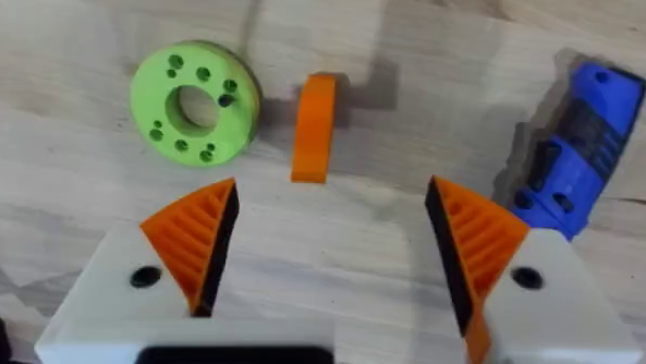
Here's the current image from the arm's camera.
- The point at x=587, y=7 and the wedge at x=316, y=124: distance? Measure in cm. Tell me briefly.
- approx 19.0 centimetres
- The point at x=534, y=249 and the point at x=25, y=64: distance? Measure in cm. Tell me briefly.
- approx 34.9 centimetres
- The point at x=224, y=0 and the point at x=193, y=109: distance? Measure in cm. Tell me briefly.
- approx 8.2 centimetres
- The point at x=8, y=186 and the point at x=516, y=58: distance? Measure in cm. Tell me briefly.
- approx 41.9 centimetres
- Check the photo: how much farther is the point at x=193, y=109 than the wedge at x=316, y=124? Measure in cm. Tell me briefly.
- About 6.9 centimetres further away.
